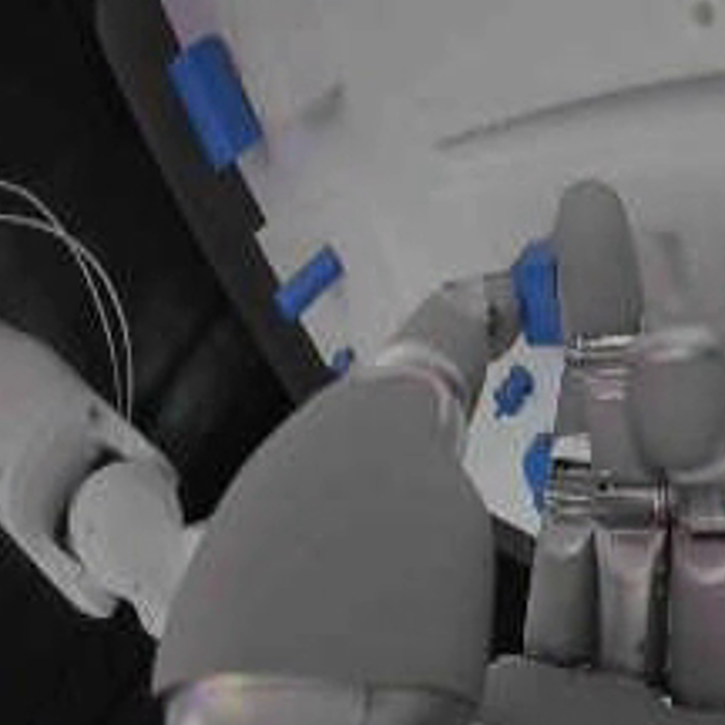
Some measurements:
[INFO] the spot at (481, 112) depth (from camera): 4.8 inches.
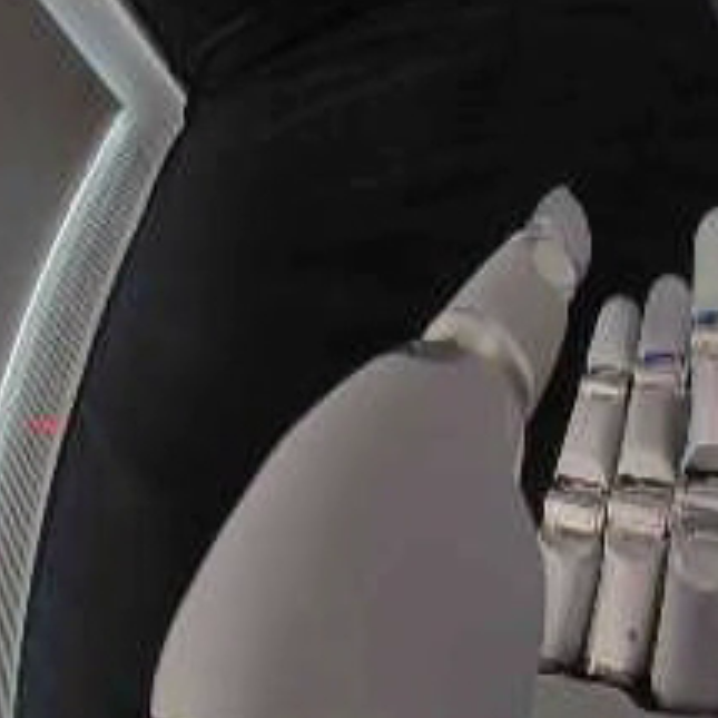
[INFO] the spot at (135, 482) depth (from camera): 40.7 inches.
